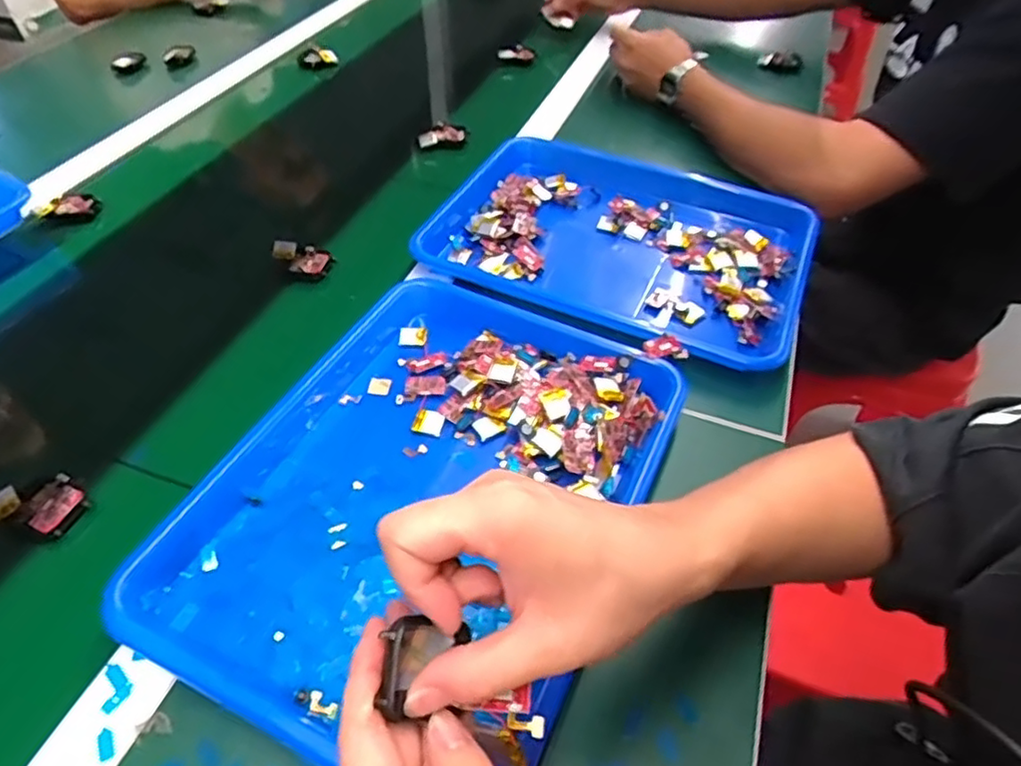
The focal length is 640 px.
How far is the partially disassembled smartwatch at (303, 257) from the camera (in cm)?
59.6
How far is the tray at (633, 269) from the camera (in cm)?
62.1
